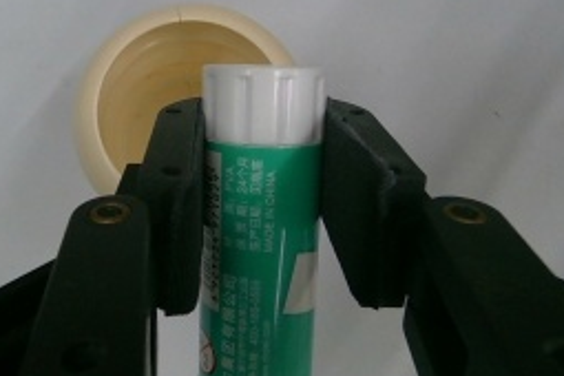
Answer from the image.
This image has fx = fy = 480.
Give me the longest visible dimension of the white ribbed cap near [264, 100]. Give it in centimetres. Number only.

2.4

Ignore everything else; how wide is the white ribbed cap near [264, 100]? Give it in centimetres. Number only.

1.5

Along the viewing direction, how far away is the white ribbed cap near [264, 100]? Give it in centimetres. Number only.

9.1

